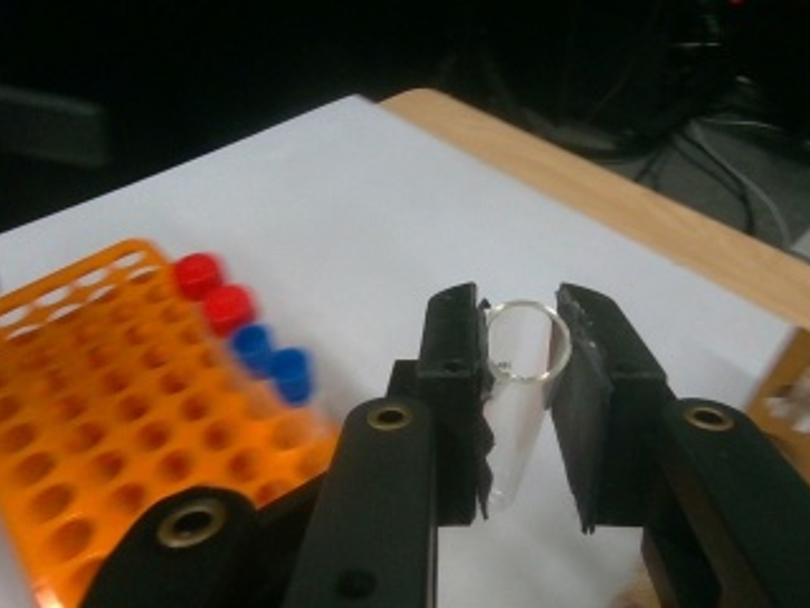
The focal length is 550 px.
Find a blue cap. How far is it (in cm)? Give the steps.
Location: (289, 361)
Endpoints: (287, 351), (294, 403)
Apparent size = sqrt((294 - 287)^2 + (403 - 351)^2) = 52 px
Physical size: about 1.9 cm
Distance = focal length * physical size / apparent size = 550 * 1.9 / 52 = 20.1 cm
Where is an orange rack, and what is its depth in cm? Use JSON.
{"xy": [115, 414], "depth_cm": 26.1}
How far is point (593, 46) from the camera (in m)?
1.41
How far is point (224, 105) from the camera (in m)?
1.09
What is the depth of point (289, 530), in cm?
6.3
